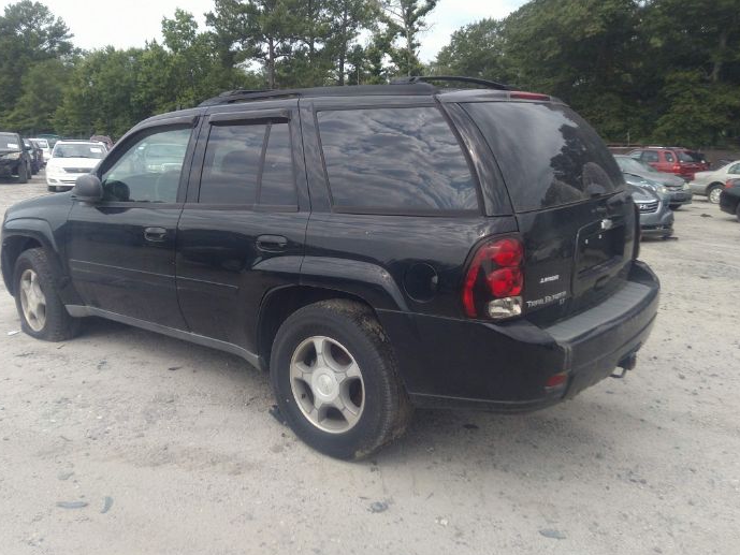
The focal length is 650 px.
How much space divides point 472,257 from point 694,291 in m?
5.96

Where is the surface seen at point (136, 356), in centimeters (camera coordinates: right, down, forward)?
(-184, 63, 509)

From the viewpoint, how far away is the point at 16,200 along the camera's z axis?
17.1 meters

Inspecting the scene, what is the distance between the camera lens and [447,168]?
3139mm

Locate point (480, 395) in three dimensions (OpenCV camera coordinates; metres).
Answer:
(0.51, 0.55, 3.08)

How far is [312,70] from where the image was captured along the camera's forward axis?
45417 millimetres

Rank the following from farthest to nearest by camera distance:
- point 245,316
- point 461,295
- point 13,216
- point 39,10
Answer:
1. point 39,10
2. point 13,216
3. point 245,316
4. point 461,295

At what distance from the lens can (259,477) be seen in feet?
11.2

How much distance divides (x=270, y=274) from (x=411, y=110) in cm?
117

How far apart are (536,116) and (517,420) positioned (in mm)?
1875

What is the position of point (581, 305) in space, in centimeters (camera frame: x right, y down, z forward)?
(109, 14, 344)

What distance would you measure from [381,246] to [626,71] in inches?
1572

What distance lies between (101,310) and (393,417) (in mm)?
2694

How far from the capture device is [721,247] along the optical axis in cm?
1155

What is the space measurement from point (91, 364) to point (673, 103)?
36.8m

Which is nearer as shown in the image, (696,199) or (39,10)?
(696,199)

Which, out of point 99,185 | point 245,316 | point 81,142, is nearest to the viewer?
point 245,316

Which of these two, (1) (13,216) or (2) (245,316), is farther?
(1) (13,216)

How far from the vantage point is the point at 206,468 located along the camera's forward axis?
11.4 ft

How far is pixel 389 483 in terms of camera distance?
3.40 meters

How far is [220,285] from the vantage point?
387 cm

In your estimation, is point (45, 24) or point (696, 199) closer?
point (696, 199)

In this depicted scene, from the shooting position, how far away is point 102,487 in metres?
3.28
